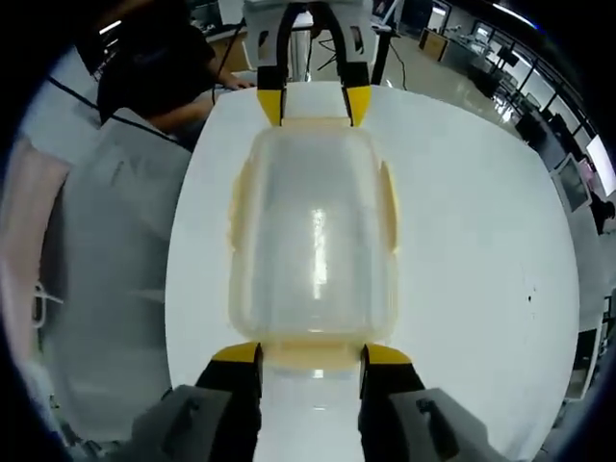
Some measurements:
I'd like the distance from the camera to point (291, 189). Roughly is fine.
18 centimeters.
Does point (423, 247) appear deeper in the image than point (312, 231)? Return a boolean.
True
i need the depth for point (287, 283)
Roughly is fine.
16 centimeters.
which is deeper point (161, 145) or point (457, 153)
Point (457, 153).
